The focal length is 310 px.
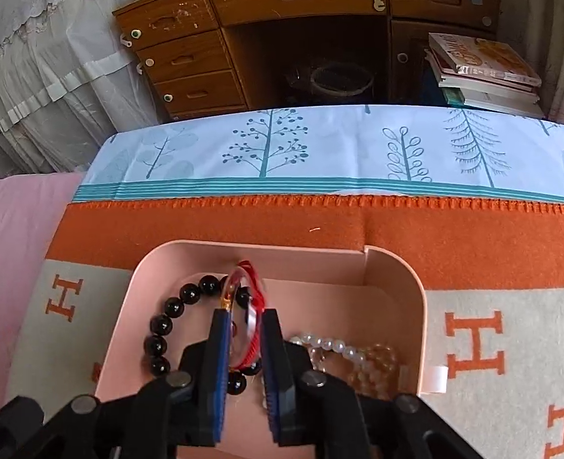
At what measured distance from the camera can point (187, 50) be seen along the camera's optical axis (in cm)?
86.2

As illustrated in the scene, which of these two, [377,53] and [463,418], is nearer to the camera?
[463,418]

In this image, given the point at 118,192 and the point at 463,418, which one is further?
the point at 118,192

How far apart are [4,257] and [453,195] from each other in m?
0.785

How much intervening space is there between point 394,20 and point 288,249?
834mm

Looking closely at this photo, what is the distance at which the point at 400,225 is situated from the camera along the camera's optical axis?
0.723ft

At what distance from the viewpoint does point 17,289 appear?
41.7cm

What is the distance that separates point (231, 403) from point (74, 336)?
158 millimetres

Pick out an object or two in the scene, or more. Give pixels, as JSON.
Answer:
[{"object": "red cord bangle", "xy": [247, 269]}]

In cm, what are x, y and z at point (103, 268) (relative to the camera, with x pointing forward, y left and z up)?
(24.9, 16.3, -3.5)

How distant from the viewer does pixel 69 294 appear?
240mm

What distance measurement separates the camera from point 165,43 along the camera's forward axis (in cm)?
83.1

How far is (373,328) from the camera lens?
0.183 m

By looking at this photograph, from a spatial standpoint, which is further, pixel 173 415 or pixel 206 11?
pixel 206 11

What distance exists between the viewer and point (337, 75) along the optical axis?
1.067 meters

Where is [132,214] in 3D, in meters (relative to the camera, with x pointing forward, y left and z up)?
(0.276, 0.145, 0.015)

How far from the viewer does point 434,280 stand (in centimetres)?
19.3

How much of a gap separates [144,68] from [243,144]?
907 millimetres
